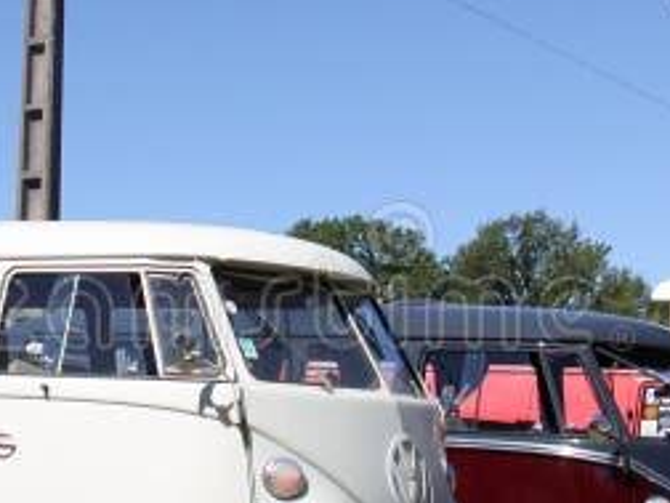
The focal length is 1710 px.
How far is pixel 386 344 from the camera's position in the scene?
8290mm

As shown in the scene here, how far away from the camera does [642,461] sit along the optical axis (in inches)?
370

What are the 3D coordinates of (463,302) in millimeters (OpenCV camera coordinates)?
(850, 336, 11403)

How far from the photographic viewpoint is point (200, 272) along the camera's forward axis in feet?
25.0

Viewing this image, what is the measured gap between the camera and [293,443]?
24.0ft

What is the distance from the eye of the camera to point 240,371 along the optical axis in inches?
292

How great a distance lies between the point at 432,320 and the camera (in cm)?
1034

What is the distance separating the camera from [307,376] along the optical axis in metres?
7.71

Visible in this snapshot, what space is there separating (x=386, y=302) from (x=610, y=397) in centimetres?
162

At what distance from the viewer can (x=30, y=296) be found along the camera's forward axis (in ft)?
25.8

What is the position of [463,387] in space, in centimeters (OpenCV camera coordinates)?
(75, 80, 1009)

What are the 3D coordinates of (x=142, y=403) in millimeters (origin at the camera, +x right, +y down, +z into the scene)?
(-841, 661, 7412)

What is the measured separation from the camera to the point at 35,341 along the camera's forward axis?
25.6ft
